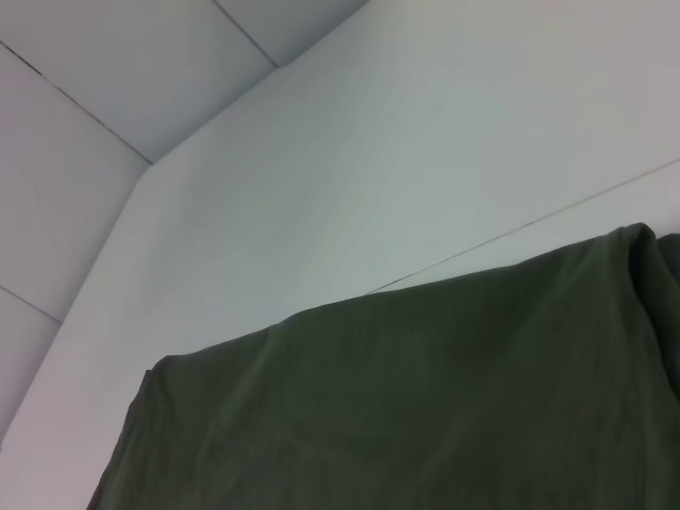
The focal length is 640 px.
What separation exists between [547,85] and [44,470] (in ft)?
2.215

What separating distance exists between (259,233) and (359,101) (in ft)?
0.625

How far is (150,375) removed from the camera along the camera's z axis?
0.682 m

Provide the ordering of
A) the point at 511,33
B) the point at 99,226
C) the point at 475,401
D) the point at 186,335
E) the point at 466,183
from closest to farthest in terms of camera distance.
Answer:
the point at 475,401
the point at 466,183
the point at 511,33
the point at 186,335
the point at 99,226

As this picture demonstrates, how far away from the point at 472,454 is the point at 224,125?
84.1 cm

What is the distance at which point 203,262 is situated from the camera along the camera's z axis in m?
0.777

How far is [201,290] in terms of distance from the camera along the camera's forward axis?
730mm

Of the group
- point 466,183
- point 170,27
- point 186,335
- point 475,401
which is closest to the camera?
point 475,401

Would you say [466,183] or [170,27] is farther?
[170,27]

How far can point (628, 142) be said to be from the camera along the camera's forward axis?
1.327ft

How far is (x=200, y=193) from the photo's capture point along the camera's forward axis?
0.945m

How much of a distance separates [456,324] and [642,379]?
0.441 feet

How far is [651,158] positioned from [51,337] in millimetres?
949

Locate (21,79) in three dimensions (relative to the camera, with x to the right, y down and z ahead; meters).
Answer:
(-0.557, -0.307, 1.116)

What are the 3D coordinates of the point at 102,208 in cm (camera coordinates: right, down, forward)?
(-44.2, -8.9, 117.7)

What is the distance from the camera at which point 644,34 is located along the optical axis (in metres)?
0.459

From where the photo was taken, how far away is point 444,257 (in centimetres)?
46.1

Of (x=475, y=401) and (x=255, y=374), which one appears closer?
(x=475, y=401)

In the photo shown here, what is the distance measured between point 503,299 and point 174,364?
0.387m

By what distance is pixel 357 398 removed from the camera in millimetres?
430

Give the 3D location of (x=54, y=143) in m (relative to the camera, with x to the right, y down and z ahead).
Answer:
(-0.509, -0.199, 1.135)

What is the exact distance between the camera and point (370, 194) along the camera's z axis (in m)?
0.592

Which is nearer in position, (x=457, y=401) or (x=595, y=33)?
(x=457, y=401)
